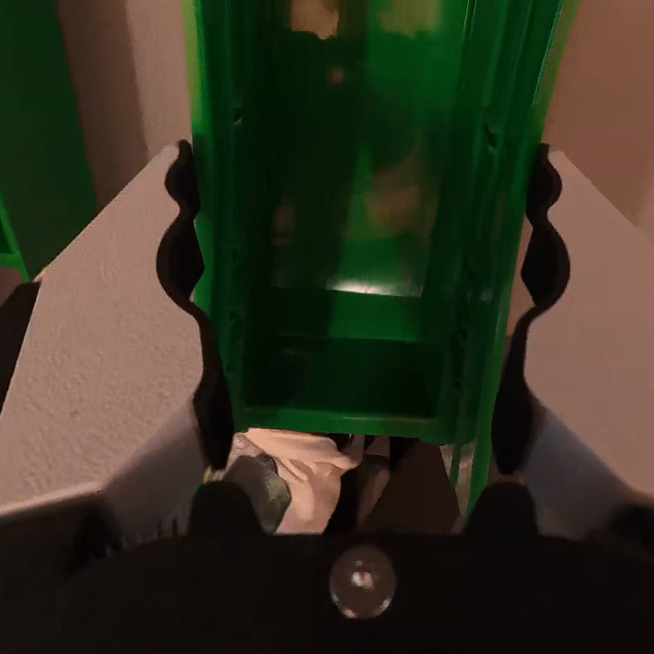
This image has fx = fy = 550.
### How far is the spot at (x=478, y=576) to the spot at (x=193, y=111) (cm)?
11.3

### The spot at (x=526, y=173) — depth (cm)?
13.2

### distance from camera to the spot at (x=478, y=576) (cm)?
5.6

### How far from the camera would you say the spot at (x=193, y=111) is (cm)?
12.8

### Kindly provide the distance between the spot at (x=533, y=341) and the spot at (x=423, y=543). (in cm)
3.4

